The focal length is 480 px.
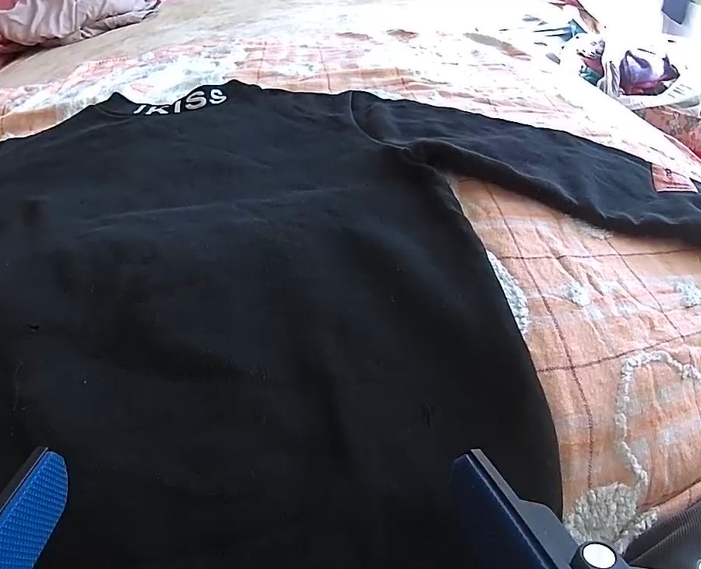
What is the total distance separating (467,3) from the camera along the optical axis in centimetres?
143.3

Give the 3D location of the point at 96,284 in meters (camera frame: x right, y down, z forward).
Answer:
(-0.130, -0.002, 0.220)

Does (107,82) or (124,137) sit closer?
(124,137)

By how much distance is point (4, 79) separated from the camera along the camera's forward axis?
2.575 feet

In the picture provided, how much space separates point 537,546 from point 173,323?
18.2 centimetres

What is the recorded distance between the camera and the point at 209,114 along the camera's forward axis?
0.408 meters

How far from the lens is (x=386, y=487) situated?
0.548 feet

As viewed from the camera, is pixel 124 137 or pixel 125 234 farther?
pixel 124 137

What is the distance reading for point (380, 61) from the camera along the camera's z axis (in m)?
0.564

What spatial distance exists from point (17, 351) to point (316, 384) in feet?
0.477

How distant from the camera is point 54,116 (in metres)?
0.456

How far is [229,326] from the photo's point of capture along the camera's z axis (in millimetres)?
211

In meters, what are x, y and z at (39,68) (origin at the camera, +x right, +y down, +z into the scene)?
(-0.632, -0.487, 0.779)

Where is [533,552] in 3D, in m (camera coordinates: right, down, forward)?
(0.036, 0.047, 0.073)

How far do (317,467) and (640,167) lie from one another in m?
0.372

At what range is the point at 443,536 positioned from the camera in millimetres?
157

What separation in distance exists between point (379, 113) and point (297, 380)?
0.273 metres

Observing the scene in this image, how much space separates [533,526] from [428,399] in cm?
11.4

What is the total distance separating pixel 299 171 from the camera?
0.328 metres

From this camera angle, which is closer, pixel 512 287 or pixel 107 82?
pixel 512 287

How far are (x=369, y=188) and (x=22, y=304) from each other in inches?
8.49

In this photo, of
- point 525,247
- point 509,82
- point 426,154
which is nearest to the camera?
point 525,247

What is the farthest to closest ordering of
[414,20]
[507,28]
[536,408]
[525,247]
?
[507,28] > [414,20] > [525,247] > [536,408]
